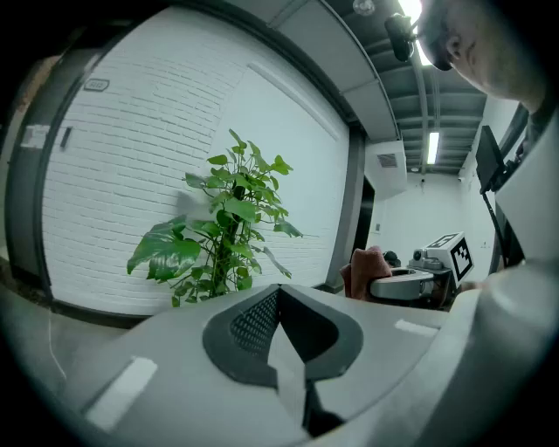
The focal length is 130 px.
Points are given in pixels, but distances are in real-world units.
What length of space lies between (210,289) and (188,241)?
335mm

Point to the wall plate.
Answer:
(96, 85)

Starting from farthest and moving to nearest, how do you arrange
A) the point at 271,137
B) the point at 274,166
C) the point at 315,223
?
the point at 315,223
the point at 271,137
the point at 274,166

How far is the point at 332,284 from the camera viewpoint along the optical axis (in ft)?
6.809

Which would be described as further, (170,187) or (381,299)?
(170,187)

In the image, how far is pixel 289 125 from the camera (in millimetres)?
1261

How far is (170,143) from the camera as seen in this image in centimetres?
68.2

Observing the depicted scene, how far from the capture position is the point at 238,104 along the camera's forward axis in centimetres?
90.3

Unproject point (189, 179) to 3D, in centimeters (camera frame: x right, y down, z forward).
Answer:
(-51.2, -23.7, 64.3)

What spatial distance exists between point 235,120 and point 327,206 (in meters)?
1.543

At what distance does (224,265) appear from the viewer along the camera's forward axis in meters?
0.685

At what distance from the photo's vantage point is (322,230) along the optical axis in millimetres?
1854

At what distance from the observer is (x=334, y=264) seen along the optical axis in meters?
2.111

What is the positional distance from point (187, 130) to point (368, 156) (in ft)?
9.005

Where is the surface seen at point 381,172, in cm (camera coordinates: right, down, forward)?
(223.7, -107.8, 239.4)

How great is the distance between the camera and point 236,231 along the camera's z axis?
2.414 feet

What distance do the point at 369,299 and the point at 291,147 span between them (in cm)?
148.4

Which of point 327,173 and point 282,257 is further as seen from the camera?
point 327,173
